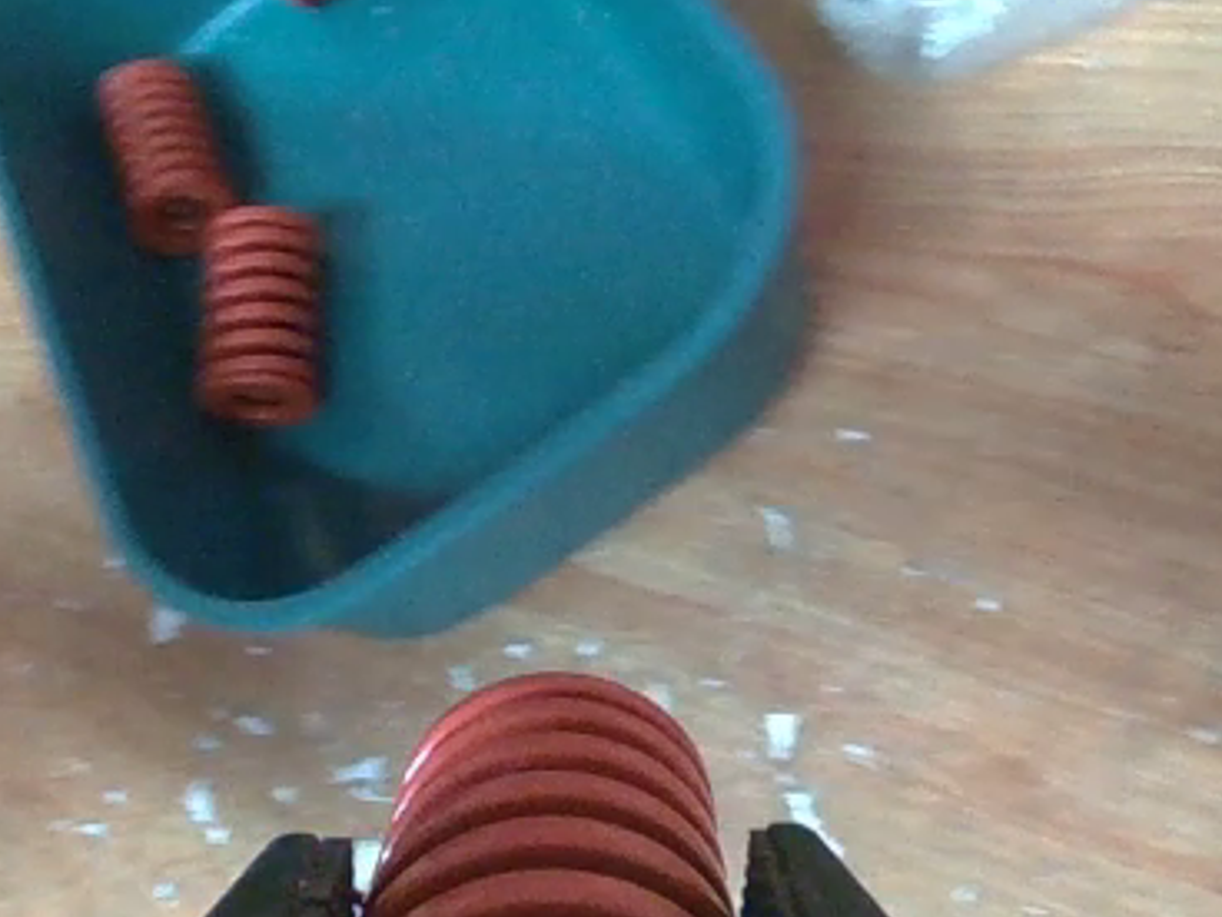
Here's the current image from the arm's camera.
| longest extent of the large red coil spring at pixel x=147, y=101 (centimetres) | 6.0 |
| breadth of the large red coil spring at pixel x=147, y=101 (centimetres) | 2.7 |
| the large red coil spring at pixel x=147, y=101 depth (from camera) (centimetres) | 36.7 |
